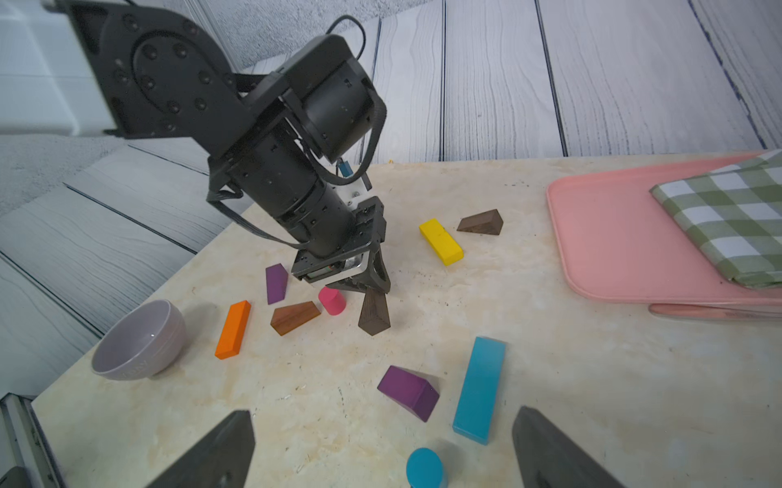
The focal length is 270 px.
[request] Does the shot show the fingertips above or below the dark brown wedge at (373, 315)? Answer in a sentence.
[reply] The fingertips appear below the dark brown wedge at (373, 315) in the shot.
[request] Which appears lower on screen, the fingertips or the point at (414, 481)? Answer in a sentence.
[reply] The point at (414, 481) is lower in the frame.
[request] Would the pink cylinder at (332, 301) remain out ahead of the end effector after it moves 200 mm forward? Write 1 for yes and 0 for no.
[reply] 1
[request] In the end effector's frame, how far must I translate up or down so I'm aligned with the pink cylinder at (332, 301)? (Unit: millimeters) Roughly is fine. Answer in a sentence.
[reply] The gripper's vertical error to the pink cylinder at (332, 301), expressed in its own frame, is 126 mm down.
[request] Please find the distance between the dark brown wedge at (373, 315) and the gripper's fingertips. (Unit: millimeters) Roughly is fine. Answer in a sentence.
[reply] Right now, the dark brown wedge at (373, 315) is 211 mm from the gripper tips.
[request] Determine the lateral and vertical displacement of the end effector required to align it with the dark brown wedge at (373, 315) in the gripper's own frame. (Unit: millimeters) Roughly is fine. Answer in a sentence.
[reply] To center the dark brown wedge at (373, 315) on the tool axis, the gripper moves 16 mm left and 101 mm down.
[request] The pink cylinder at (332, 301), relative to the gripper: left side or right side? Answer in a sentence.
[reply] With respect to the fingers, the pink cylinder at (332, 301) is located on the left.
